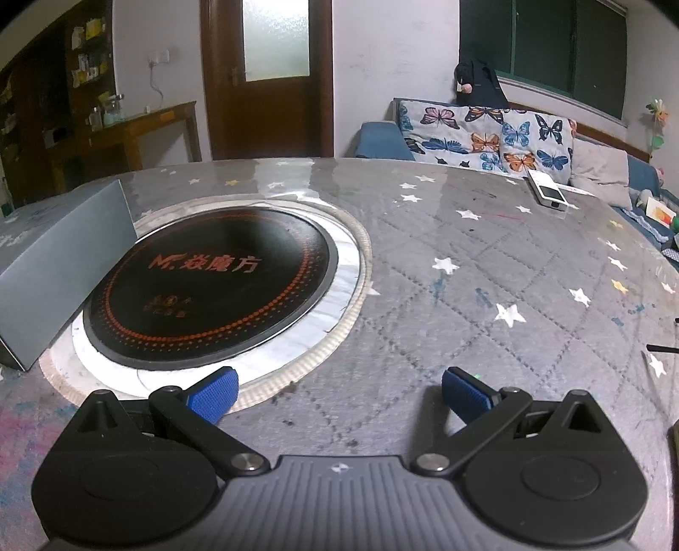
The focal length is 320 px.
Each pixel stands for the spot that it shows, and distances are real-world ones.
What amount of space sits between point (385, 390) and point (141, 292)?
20.9 cm

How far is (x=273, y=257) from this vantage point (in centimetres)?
26.2

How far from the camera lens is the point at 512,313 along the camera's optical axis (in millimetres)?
196

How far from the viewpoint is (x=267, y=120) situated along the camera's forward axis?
6.599 ft

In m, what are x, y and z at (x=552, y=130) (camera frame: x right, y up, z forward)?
(1.309, 1.001, 1.418)

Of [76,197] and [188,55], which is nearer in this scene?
[76,197]

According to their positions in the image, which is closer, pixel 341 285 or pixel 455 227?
pixel 341 285

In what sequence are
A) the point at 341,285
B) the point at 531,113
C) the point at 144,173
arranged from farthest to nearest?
1. the point at 531,113
2. the point at 144,173
3. the point at 341,285

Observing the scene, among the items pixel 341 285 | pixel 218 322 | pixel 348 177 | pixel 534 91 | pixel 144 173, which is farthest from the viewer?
pixel 534 91

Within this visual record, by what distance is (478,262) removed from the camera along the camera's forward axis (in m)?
0.248

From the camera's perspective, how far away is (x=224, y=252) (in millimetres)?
271

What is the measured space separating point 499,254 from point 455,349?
0.442 ft

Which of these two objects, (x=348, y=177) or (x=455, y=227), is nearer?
(x=455, y=227)

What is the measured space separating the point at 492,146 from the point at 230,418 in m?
1.874

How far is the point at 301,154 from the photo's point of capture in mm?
2154

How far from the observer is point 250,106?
1.948 m

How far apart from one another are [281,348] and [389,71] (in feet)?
6.495

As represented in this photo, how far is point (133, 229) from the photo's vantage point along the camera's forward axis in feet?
0.896

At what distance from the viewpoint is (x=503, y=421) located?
0.069 m

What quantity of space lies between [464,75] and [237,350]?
197.7 centimetres

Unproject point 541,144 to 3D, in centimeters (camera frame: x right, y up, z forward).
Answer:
(121.3, 89.7, 145.3)

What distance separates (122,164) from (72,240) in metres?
2.610

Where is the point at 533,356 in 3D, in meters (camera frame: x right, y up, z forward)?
(0.119, -0.039, 0.166)
